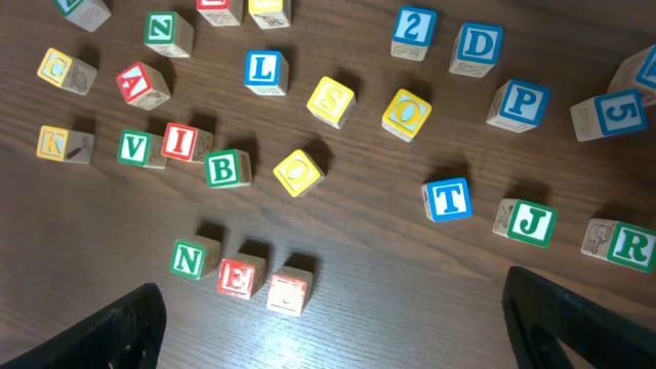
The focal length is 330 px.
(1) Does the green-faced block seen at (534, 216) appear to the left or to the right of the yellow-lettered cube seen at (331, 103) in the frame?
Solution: Right.
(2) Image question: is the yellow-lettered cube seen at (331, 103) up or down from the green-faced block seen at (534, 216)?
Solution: Up.
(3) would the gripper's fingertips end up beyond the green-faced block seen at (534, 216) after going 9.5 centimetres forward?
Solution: No.
